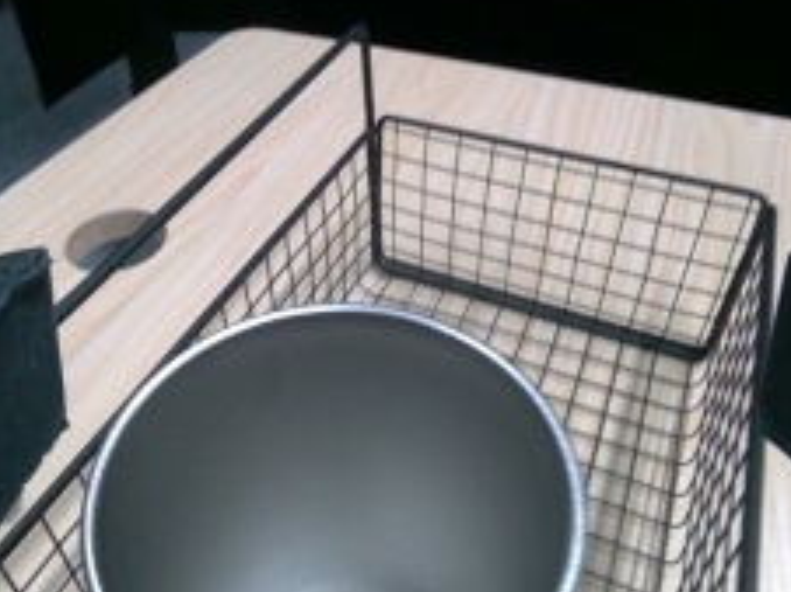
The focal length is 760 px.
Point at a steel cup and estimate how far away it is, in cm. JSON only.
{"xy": [337, 481], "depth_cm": 18.7}
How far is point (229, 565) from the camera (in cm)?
18.6
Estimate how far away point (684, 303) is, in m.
0.327
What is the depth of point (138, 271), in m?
0.358
